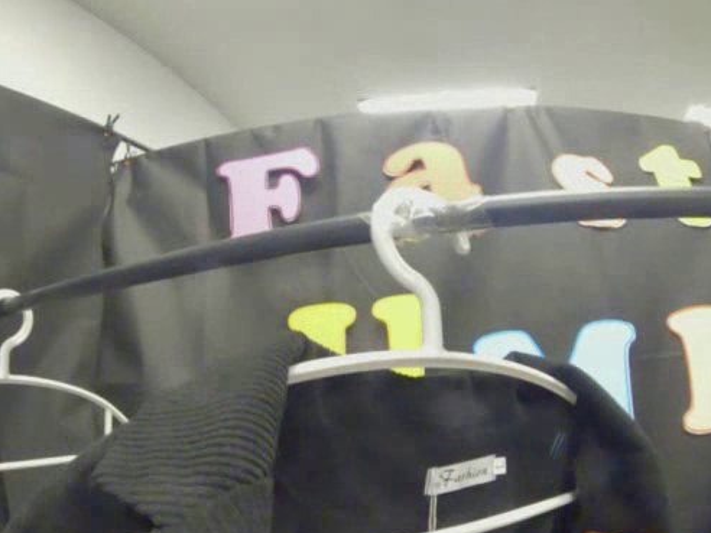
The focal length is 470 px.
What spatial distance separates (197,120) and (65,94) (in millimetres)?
1216

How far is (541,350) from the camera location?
3.046 feet

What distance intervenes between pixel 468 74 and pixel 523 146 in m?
2.20

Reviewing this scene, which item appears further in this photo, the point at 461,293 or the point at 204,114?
the point at 204,114

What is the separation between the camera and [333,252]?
114.0 centimetres

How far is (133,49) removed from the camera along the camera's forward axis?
2336mm

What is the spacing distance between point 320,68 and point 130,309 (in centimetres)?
256.0

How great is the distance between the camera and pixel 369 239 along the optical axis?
0.26 metres

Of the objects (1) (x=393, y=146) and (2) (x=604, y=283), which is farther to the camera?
(1) (x=393, y=146)

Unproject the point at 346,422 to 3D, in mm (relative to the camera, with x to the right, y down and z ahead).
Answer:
(-2, 84, 212)

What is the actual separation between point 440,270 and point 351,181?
37.9 centimetres

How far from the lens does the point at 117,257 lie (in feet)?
3.96

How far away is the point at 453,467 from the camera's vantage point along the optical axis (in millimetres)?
225

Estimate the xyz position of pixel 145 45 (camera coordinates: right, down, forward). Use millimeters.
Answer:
(-1182, -1721, 2486)

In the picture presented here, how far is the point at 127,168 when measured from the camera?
4.466 ft

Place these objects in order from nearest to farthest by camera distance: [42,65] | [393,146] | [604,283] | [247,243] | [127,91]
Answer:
[247,243], [604,283], [393,146], [42,65], [127,91]

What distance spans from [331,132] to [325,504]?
4.127ft

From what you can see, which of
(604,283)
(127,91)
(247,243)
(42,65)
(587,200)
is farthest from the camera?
(127,91)

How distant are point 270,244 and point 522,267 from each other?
84.8 centimetres

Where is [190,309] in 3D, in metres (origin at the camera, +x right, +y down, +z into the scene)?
(-0.414, 0.118, 1.105)

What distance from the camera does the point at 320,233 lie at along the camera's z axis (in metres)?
0.26

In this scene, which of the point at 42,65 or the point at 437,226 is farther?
the point at 42,65

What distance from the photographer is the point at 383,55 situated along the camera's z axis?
284.3 centimetres
